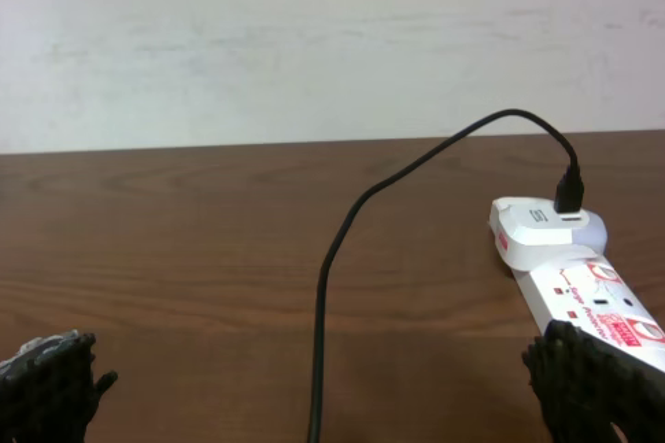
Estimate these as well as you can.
1. Does reaching the white adapter at x=576, y=292 mean moving the hand left or right?
Right.
2. In gripper-forward terms, how far away is the white adapter at x=576, y=292 from the tips?
Approx. 17.3 cm.
